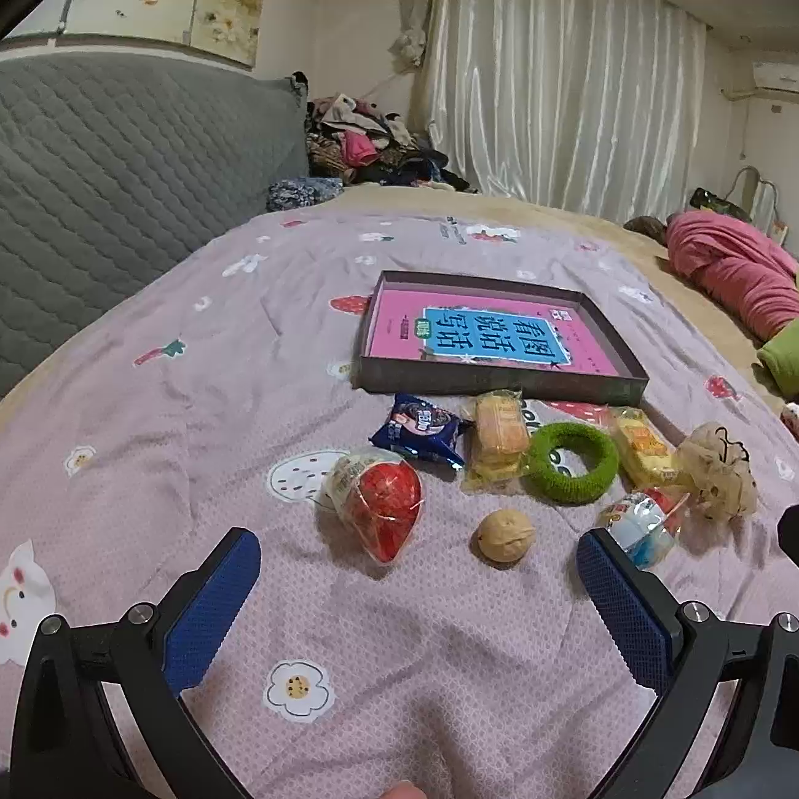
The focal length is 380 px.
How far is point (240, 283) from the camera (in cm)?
50.6
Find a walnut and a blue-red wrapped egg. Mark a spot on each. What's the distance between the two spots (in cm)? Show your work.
Walnut: pixel (505, 535), depth ≈ 21.2 cm
Blue-red wrapped egg: pixel (646, 526), depth ≈ 17.9 cm
Difference across the image ≈ 7.6 cm
Depth difference = 21.2 - 17.9 = 3.3 cm
Total distance = sqrt(difference across the image^2 + depth difference^2) = sqrt(7.6^2 + 3.3^2) = 8.3 cm
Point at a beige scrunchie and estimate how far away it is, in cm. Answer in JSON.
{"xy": [720, 474], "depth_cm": 20.6}
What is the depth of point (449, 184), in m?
1.944
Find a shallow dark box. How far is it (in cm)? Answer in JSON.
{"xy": [492, 381], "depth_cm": 35.2}
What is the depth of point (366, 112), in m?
1.549
